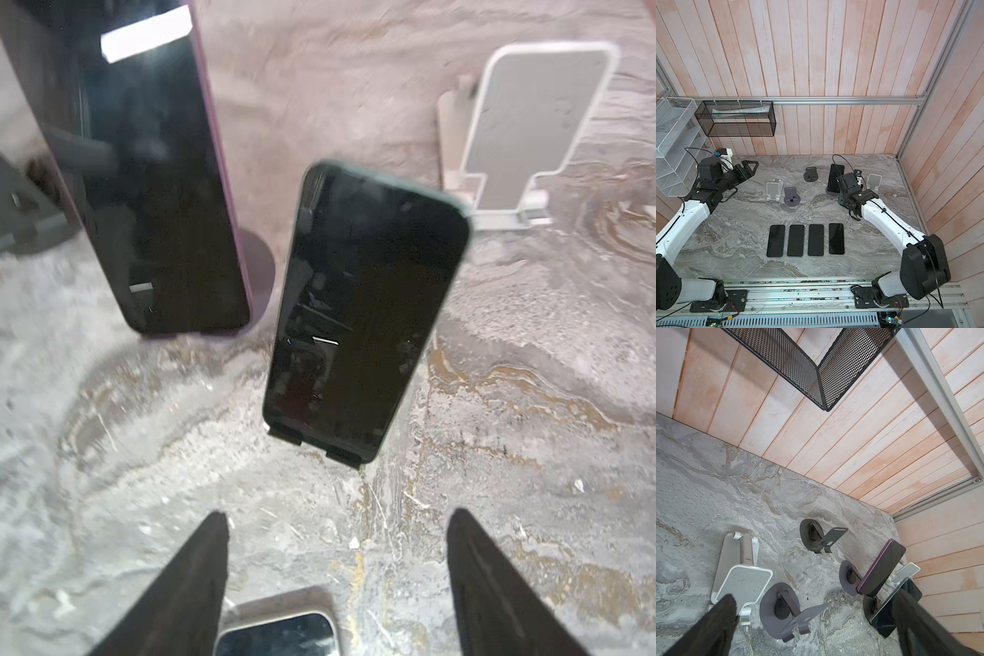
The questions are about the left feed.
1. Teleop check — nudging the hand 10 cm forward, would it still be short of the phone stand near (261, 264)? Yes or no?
Yes
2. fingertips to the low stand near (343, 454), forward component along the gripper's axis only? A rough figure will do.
Still 8 cm.
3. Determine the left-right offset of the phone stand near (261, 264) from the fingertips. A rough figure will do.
My estimate is 5 cm to the left.
